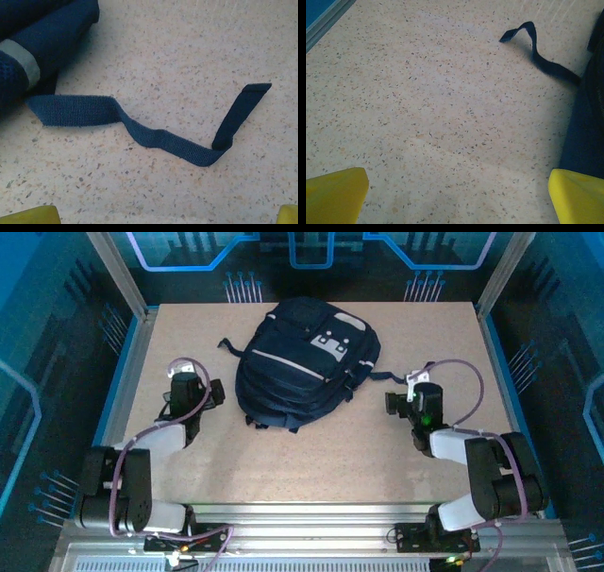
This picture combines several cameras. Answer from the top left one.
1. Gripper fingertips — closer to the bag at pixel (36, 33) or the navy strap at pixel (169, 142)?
The navy strap.
